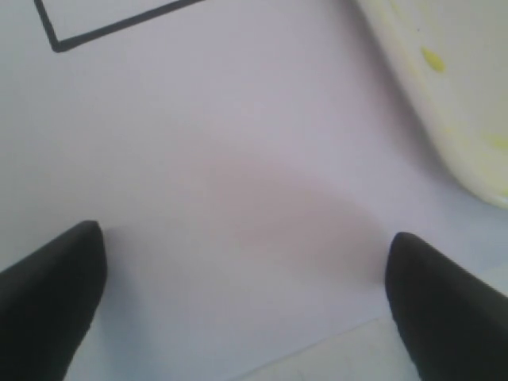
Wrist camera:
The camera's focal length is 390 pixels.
### How far ahead of the fingertips is the drawn square near (110, 29), measured along the gripper's pointing direction? Measure in millimeters. Roughly is fine. Number only.
43

### In the gripper's camera frame: up or down to point at the drawn square near (110, 29)?
up

### how much do we shift the wrist sideways to center the fingers on the drawn square near (110, 29)
Measure in millimeters. Roughly is fine. Number only. Use signs: + is left.
48

